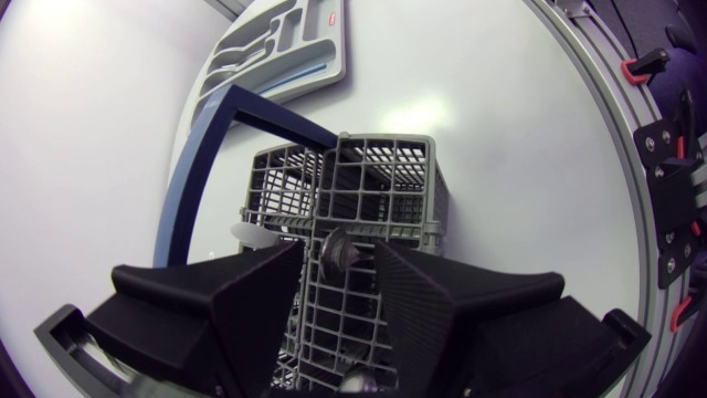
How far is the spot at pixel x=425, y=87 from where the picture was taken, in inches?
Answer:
10.9 inches
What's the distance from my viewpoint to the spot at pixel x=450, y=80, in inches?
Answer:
10.3 inches
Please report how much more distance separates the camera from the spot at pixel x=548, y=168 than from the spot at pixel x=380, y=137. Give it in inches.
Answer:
1.5 inches
